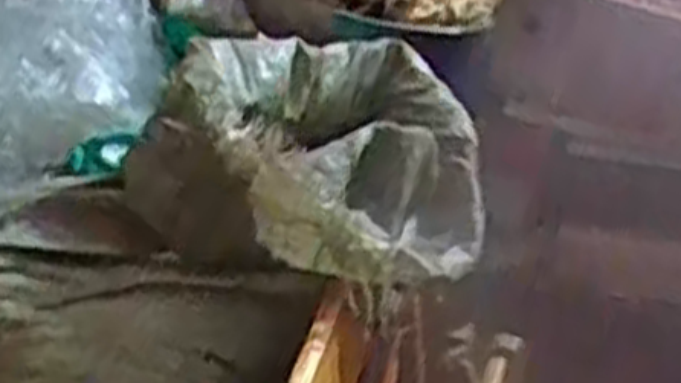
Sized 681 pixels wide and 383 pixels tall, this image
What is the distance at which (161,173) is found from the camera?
871 mm

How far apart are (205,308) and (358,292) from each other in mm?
107

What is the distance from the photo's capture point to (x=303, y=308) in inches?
32.86

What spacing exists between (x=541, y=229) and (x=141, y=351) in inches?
24.55

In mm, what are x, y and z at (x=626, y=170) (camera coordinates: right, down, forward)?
(297, -22, 1238)

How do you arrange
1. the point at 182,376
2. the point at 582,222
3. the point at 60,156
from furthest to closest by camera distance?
the point at 582,222, the point at 60,156, the point at 182,376

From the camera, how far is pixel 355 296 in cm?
82.6

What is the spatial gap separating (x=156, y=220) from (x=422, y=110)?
292mm

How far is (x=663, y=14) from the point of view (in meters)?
1.208

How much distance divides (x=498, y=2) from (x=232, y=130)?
1.844ft

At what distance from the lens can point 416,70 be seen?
105.6 centimetres

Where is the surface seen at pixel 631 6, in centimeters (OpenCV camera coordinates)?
(29.5, -18.7, 122.0)

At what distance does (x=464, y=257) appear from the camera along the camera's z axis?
91.6 cm

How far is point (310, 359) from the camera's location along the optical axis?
76.1cm

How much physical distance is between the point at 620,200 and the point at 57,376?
2.219 feet

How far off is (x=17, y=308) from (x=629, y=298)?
0.709 m

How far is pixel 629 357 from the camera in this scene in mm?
1316

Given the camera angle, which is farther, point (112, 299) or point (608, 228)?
point (608, 228)

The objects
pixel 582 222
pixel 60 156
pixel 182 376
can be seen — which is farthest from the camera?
pixel 582 222

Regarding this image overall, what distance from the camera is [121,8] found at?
127.5 centimetres

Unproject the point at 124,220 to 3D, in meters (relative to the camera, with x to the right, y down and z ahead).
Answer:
(-0.154, 0.021, 0.869)

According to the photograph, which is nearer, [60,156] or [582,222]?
[60,156]

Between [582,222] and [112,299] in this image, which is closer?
[112,299]
